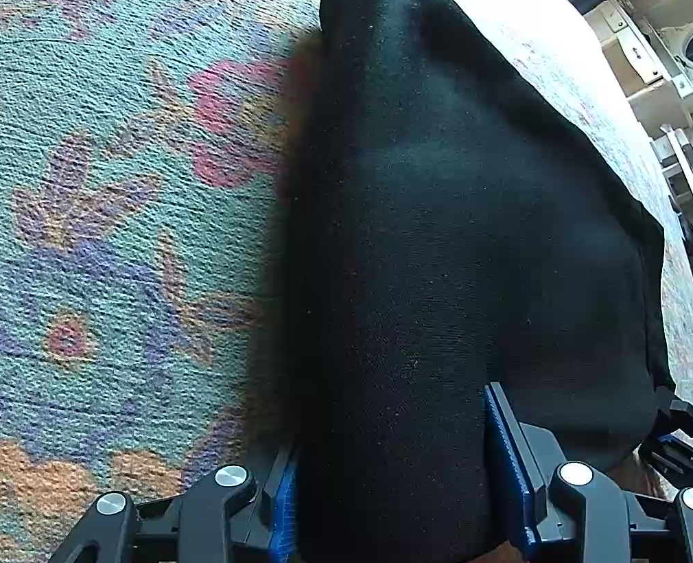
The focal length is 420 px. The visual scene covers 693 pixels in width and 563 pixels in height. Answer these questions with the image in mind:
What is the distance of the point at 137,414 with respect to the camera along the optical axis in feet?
0.30

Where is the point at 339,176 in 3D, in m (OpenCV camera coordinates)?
(-0.002, -0.029, 0.116)

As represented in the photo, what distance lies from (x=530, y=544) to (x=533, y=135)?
0.18 meters

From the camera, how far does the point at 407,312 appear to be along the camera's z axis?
10.5cm

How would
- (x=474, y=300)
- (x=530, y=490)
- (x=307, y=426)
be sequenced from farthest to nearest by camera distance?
(x=474, y=300) → (x=307, y=426) → (x=530, y=490)

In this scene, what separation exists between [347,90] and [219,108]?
44mm

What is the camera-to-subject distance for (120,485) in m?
0.08

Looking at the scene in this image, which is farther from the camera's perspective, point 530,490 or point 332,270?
point 332,270

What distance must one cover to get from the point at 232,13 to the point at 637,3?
12.328ft

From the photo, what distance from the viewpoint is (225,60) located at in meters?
0.14

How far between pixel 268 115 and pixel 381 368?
0.10 m

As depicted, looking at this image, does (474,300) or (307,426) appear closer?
(307,426)

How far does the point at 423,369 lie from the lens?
3.97 inches

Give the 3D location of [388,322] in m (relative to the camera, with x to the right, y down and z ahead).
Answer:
(0.010, 0.010, 0.102)

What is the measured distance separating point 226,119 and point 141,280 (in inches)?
2.45

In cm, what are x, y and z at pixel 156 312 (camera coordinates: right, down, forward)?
(-4.9, 0.8, 10.2)

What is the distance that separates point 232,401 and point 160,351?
0.077 ft

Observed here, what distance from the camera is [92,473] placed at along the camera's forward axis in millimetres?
80

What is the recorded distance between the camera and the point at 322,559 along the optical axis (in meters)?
0.08

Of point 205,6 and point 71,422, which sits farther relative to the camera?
point 205,6

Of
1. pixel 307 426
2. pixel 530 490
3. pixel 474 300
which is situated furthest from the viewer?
pixel 474 300

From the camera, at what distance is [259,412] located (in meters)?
0.11

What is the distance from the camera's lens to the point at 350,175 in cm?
11.5
